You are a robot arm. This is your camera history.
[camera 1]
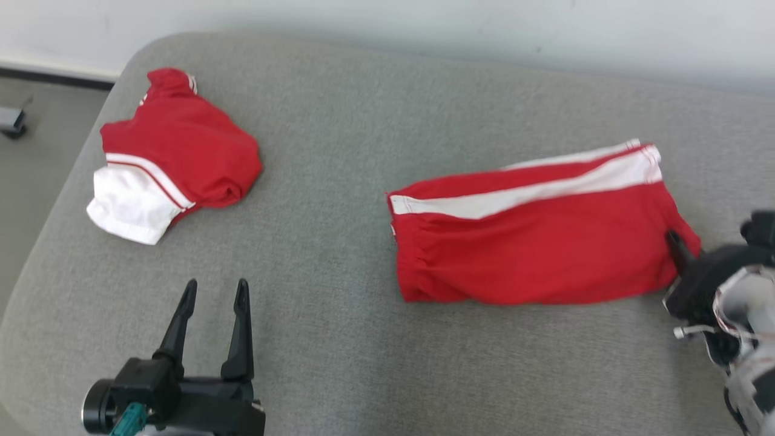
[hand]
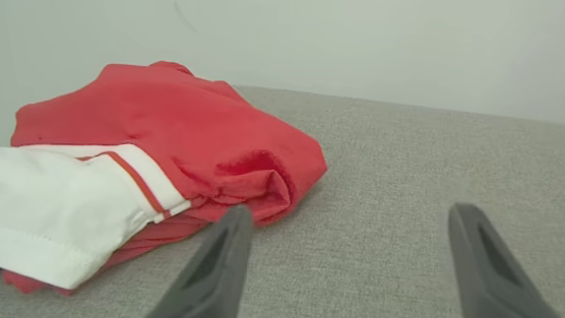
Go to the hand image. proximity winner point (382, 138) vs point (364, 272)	point (364, 272)
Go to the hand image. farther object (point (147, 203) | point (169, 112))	point (169, 112)
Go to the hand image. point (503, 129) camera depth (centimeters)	38.9
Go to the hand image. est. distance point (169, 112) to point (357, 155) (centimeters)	12.8
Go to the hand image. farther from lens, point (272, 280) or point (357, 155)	point (357, 155)
